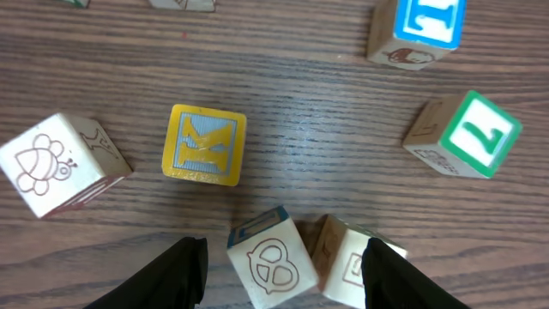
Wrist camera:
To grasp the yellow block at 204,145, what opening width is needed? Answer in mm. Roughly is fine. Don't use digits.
Thirty-one millimetres.
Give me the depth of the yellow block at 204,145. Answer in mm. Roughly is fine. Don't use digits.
One hundred eleven millimetres.
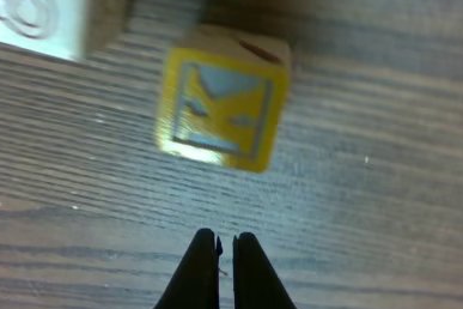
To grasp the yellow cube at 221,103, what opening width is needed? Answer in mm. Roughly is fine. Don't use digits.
Thirty millimetres.
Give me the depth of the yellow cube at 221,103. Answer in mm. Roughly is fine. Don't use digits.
Ninety-six millimetres.
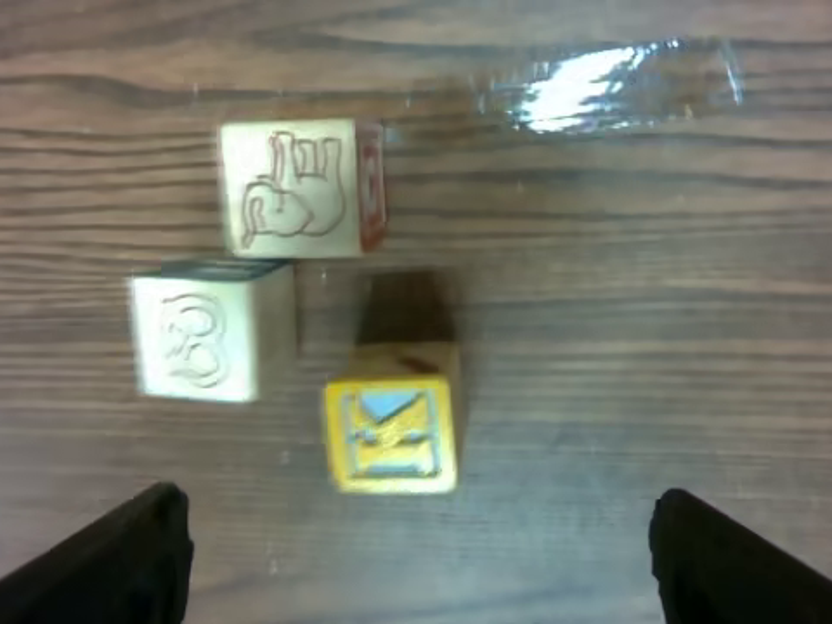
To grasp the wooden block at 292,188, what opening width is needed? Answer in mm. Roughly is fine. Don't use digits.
Thirty-seven millimetres.
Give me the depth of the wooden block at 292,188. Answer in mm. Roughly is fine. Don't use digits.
One hundred twenty-three millimetres.
